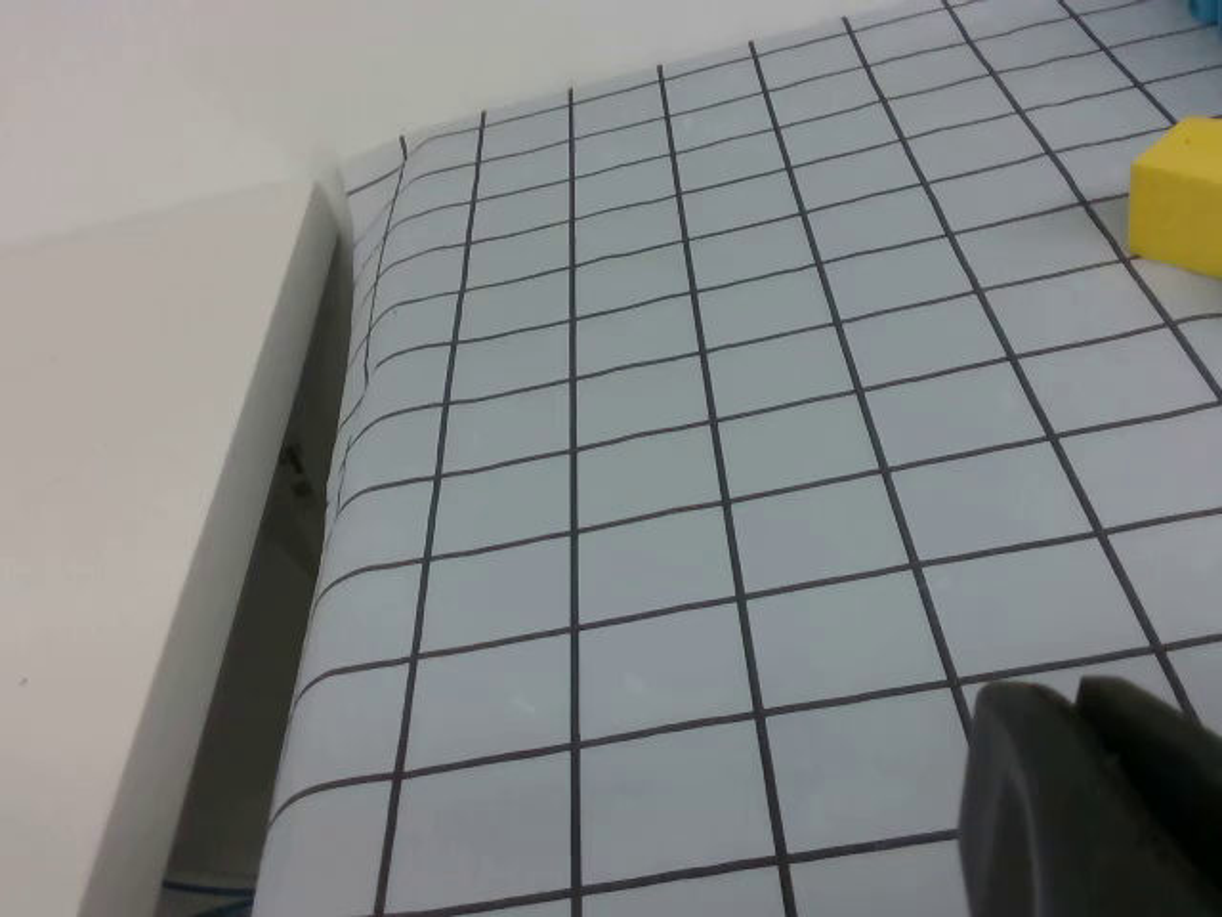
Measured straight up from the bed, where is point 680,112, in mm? 0 millimetres.
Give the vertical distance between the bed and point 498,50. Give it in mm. 33 millimetres.
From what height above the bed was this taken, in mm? 234 millimetres.
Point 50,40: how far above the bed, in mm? 98 millimetres.
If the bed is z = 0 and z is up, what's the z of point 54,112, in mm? 64 millimetres.
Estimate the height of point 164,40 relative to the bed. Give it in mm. 82 millimetres.
